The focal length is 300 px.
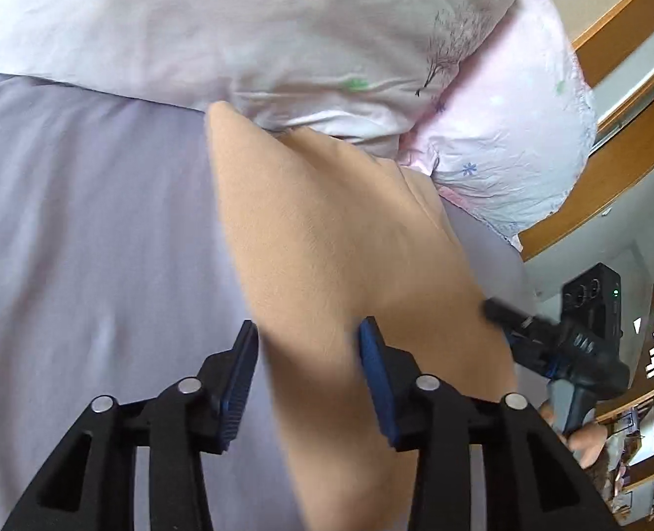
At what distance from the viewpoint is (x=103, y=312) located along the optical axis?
109 millimetres

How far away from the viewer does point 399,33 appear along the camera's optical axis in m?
0.184

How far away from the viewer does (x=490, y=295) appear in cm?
39.8

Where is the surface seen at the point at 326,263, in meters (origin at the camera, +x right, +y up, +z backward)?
(0.000, 0.001, -0.138)

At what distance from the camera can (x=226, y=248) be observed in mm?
167

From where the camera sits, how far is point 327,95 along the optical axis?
21.5cm

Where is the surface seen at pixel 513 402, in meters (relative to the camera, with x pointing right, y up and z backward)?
(0.053, -0.039, -0.067)

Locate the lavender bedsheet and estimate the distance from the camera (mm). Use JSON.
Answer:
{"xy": [56, 226], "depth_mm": 105}

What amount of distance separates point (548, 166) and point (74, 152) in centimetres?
56.8

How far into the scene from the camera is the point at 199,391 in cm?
7.2

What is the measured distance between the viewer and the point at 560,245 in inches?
56.28

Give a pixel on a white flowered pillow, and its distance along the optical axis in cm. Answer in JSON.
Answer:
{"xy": [224, 14], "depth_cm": 12.5}

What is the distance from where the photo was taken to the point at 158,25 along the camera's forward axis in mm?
113

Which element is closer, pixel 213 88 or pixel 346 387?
pixel 346 387

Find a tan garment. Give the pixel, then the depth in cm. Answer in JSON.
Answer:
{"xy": [342, 245], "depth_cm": 15.1}

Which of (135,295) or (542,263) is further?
(542,263)

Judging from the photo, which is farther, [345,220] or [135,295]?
[345,220]

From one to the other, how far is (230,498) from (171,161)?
193 millimetres

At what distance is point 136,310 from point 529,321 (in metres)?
0.273

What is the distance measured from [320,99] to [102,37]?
0.172 m

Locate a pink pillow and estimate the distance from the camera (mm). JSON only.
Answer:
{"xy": [510, 137], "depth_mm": 325}
